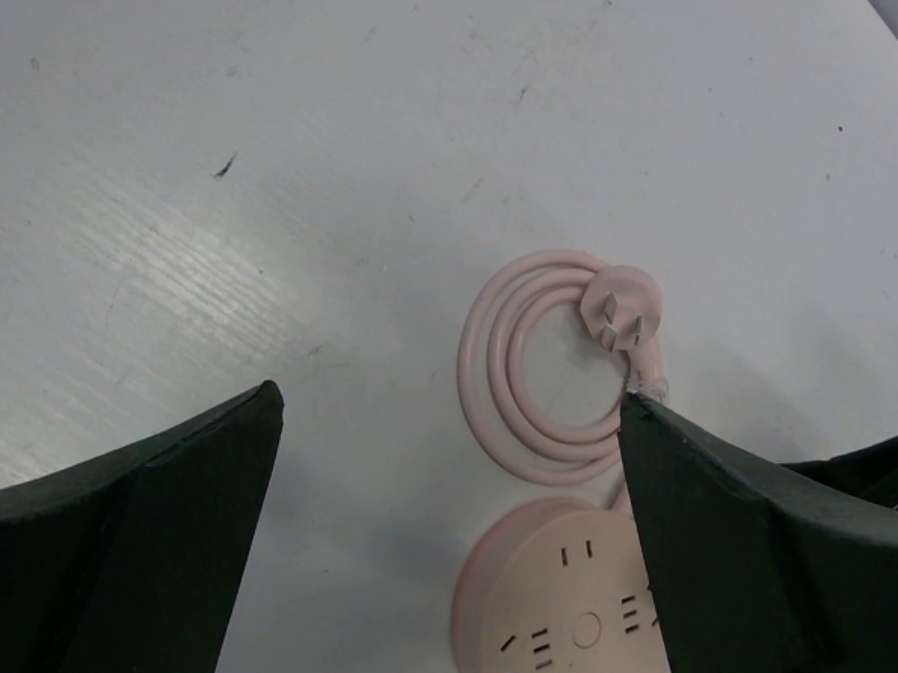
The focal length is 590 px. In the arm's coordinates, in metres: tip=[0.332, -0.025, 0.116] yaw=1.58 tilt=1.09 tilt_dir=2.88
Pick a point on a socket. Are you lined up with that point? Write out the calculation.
Socket: pixel (553, 614)
Going straight down, the gripper lands at: (345, 406)
Error right in the picture ~ 0.081 m
Error up in the picture ~ -0.083 m
Picture right, in the arm's axes = (cos(yaw), sin(yaw)) = (cos(1.58), sin(1.58)) = (-0.009, 1.000)
Picture up, in the arm's axes = (-sin(yaw), cos(yaw)) = (-1.000, -0.009)
Move = error right * picture right + error up * picture up = 0.081 * (-0.009, 1.000) + (-0.083) * (-1.000, -0.009) = (0.082, 0.082) m
Target = tip + move = (0.332, -0.025) + (0.082, 0.082) = (0.414, 0.057) m
Length of the move = sqrt(0.082**2 + 0.082**2) = 0.116 m
Lined up (within 0.02 m)? 0.116 >= 0.02, so no
